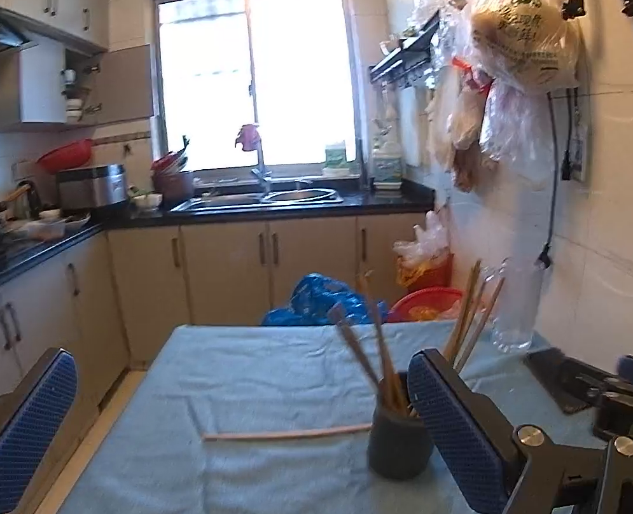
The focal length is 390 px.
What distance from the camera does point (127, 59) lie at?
1.82m

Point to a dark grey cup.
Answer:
(398,444)

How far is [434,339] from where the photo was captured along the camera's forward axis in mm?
686

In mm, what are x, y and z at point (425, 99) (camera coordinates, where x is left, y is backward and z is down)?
(-468, -1468, -626)

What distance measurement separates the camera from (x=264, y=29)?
1955mm

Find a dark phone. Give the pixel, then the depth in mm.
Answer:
(559, 378), 515 mm

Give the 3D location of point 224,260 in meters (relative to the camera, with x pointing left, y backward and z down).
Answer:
(0.387, -1.620, 0.016)

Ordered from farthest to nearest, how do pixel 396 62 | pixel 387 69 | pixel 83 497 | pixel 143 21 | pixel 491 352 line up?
1. pixel 143 21
2. pixel 387 69
3. pixel 396 62
4. pixel 491 352
5. pixel 83 497

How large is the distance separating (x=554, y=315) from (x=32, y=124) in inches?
79.62

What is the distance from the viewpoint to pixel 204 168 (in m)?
2.15

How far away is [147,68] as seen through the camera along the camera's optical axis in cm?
185.4

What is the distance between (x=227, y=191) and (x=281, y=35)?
0.96 m

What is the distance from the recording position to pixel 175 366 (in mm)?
594

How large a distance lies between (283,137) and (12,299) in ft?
5.37

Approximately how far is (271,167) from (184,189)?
20.65 inches

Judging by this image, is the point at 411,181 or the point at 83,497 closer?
the point at 83,497

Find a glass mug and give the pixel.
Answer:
[514, 311]

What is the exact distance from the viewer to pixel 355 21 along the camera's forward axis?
1.88m

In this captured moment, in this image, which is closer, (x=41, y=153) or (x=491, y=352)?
(x=491, y=352)

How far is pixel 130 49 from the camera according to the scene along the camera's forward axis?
1801 millimetres
